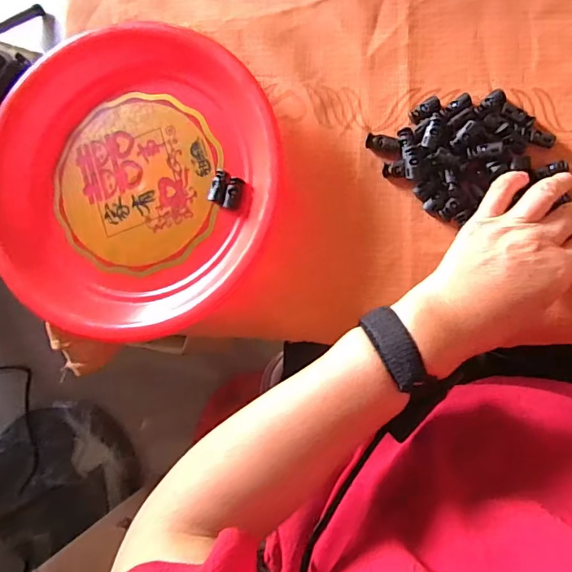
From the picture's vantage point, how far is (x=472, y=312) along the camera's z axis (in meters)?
0.295

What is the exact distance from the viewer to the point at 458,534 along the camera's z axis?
29.9 centimetres

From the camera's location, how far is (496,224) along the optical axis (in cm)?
31.1

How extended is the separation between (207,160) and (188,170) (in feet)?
0.059

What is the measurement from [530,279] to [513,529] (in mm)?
156

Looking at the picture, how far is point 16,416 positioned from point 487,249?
1011 millimetres

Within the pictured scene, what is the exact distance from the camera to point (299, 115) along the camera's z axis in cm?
40.7

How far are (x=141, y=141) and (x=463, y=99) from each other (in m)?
0.277

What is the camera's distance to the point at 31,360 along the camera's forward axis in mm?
1041

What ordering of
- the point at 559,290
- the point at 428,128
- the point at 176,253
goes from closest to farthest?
the point at 559,290, the point at 428,128, the point at 176,253

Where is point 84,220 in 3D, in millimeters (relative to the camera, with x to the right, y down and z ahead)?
(-170, -60, 442)

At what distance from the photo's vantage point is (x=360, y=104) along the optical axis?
0.397 m

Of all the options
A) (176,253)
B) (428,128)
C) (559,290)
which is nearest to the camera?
(559,290)

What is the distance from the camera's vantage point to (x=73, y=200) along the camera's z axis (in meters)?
0.447

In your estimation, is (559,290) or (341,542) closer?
(559,290)

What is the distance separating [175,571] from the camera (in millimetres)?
258

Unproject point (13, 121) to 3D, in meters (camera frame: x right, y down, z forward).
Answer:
(-0.225, -0.142, 0.433)

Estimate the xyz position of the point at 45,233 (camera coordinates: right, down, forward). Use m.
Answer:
(-0.202, -0.049, 0.445)

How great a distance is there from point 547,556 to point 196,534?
7.92 inches

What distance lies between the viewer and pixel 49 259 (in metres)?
0.440

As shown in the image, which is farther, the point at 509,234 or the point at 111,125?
the point at 111,125

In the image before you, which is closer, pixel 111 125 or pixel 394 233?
pixel 394 233

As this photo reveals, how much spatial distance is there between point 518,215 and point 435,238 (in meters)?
0.081
